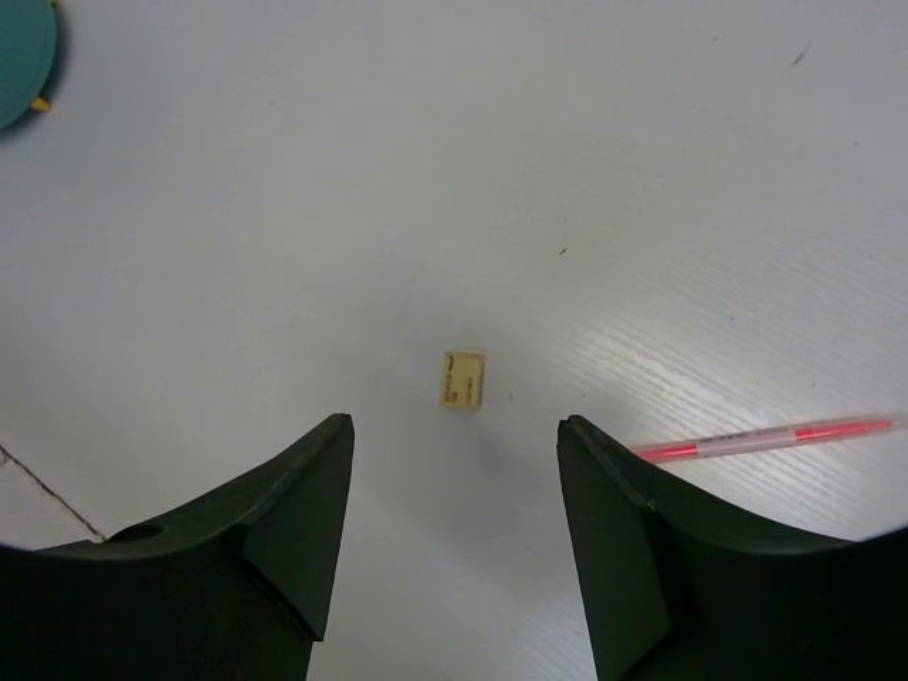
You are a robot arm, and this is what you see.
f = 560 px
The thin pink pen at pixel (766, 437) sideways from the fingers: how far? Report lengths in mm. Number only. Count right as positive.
160
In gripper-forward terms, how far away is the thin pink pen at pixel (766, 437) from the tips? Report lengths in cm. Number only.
7.0
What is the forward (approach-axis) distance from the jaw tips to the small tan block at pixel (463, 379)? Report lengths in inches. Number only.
4.6
